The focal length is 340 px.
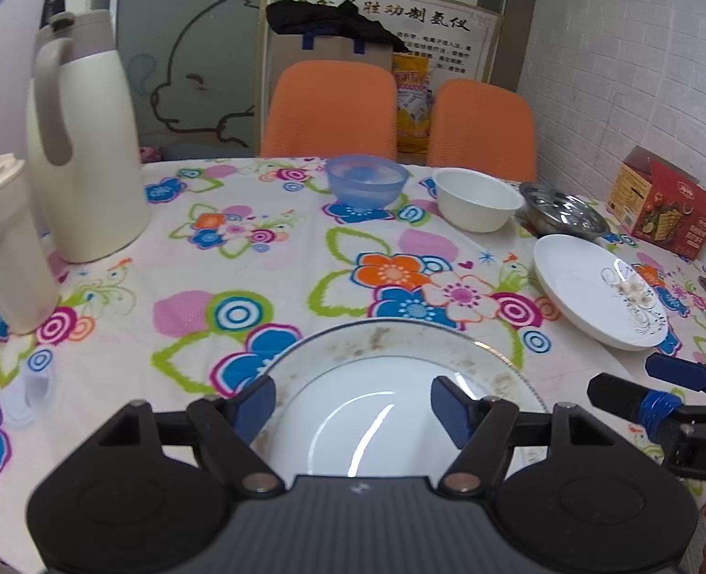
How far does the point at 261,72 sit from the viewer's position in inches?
44.63

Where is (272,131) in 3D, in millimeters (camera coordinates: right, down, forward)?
(-227, -436, 875)

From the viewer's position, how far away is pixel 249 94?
1.26 meters

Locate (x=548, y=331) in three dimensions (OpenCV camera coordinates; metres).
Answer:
(0.177, 0.039, 0.273)

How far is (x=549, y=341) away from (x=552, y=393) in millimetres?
59

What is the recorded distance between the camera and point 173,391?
0.648ft

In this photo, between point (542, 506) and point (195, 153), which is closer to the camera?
point (542, 506)

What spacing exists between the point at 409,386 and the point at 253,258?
19.0 cm

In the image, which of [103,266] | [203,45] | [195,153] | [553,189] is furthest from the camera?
[195,153]

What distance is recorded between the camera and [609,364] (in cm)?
24.5

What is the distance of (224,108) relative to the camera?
1.29 meters

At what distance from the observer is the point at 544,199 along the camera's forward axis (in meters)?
0.43

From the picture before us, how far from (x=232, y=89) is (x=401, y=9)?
2.556 ft

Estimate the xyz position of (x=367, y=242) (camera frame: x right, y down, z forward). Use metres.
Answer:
(0.015, -0.046, 0.353)

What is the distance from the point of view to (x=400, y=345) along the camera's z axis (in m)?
0.22

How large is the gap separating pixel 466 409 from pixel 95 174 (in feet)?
1.16

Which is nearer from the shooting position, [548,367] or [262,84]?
[548,367]

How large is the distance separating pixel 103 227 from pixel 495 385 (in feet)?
1.24

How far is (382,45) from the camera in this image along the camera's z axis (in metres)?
1.00

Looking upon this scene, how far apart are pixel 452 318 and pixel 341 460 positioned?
5.99 inches

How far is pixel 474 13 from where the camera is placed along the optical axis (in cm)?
100.6

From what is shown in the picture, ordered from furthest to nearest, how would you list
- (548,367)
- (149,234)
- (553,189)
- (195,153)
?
(195,153) > (553,189) > (149,234) > (548,367)
